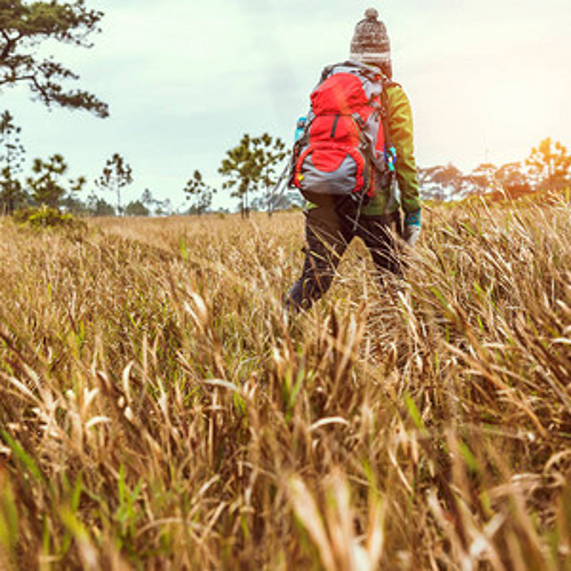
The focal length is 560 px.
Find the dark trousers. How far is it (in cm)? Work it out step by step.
Pixel: (335, 244)
Edge pixels: (286, 299), (398, 214)
Span in the image = sqrt((398 - 286)**2 + (299 - 214)**2) = 141 px
Physical span ~ 65.1 cm
Distance from the camera = focal length * physical span / span in the image = 560 * 65.1 / 141 = 258.6 cm
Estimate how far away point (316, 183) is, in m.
2.369
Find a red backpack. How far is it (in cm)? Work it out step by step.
Pixel: (345, 136)
Edge pixels: (332, 196), (358, 63)
Span in the image = sqrt((358 - 332)**2 + (196 - 63)**2) = 136 px
Physical span ~ 58.3 cm
Distance from the camera = focal length * physical span / span in the image = 560 * 58.3 / 136 = 240.1 cm
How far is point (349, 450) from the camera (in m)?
1.316
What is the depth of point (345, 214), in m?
2.556
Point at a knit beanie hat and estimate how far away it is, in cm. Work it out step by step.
Pixel: (370, 40)
Edge pixels: (370, 8), (372, 63)
Span in the image = sqrt((372 - 370)**2 + (63 - 8)**2) = 55 px
Physical span ~ 26.0 cm
Distance from the camera = focal length * physical span / span in the image = 560 * 26.0 / 55 = 264.7 cm
